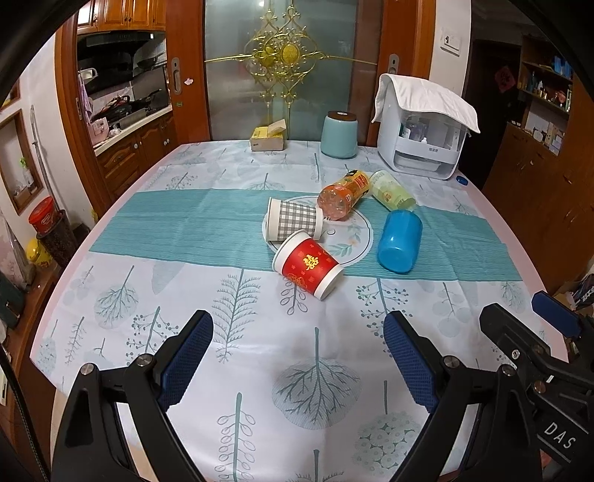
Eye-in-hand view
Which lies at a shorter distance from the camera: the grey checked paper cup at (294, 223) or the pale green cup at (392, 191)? the grey checked paper cup
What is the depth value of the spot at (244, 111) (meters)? 0.704 m
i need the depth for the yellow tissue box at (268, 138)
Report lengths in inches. 24.9 in
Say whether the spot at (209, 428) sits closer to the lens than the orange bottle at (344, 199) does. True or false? true
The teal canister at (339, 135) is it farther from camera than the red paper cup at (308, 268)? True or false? true
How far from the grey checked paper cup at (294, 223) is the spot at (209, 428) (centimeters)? 30.0 cm
